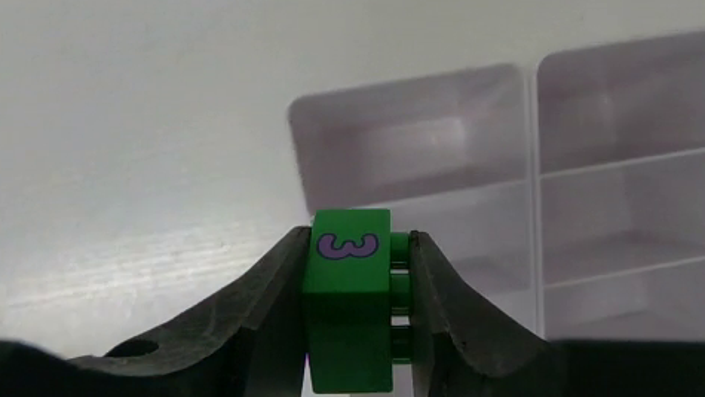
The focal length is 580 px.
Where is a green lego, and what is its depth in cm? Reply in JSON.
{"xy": [348, 330], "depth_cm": 12.3}
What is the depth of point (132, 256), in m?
0.348
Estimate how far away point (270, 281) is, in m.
0.106
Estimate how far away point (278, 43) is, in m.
0.357
